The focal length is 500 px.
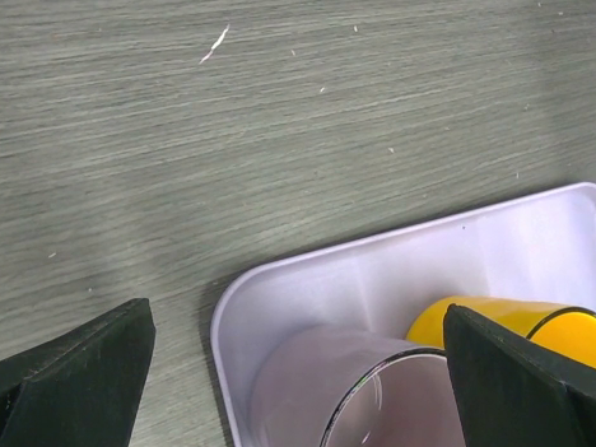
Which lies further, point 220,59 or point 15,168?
point 220,59

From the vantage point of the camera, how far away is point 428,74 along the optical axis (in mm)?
308

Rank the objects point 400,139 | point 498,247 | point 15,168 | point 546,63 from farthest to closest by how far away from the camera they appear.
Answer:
point 546,63, point 498,247, point 400,139, point 15,168

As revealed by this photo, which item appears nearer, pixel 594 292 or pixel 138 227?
pixel 138 227

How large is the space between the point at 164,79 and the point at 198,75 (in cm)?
1.6

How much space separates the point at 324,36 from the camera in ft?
0.915

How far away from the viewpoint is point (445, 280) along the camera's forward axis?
0.306 meters

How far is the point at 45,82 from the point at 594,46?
0.368 meters

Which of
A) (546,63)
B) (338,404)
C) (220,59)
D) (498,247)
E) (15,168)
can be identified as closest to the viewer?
(338,404)

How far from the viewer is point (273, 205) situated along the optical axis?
10.36 inches

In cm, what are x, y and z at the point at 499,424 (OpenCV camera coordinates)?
(4.4, 4.4, 10.4)

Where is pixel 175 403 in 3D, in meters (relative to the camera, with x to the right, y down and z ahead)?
(-0.060, 0.088, 0.238)

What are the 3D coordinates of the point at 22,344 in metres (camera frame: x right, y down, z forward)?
(-0.119, 0.052, 0.212)

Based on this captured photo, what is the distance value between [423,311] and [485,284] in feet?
0.173

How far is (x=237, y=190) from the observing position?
25.5 cm

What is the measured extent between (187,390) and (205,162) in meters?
0.113

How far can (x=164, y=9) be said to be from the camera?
24.4 centimetres

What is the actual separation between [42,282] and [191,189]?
0.079m

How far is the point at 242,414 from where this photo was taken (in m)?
0.248

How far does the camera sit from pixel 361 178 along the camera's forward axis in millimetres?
286

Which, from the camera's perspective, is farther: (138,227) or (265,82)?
(265,82)

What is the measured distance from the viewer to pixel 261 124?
26.2 cm
